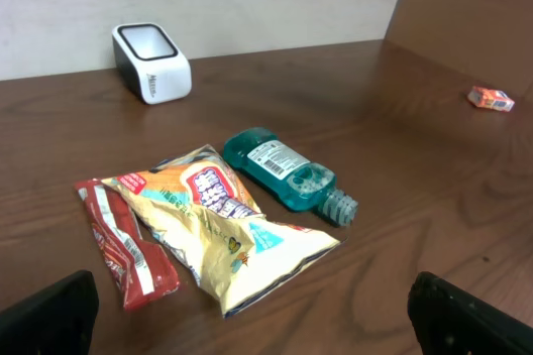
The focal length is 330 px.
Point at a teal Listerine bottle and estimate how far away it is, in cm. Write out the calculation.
Pixel: (299, 180)
Edges: (231, 138), (353, 217)
Size in the image = √((353 − 231)² + (217 − 138)²) = 145 px
True size ≈ 17.3 cm
Distance = focal length × true size ÷ size in the image = 330 × 17.3 ÷ 145 = 39.4 cm
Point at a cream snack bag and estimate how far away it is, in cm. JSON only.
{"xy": [244, 253], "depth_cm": 24.5}
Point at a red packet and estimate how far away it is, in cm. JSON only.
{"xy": [137, 260], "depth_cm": 26.3}
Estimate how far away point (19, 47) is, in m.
0.51
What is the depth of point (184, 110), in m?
0.52
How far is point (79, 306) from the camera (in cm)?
9.2
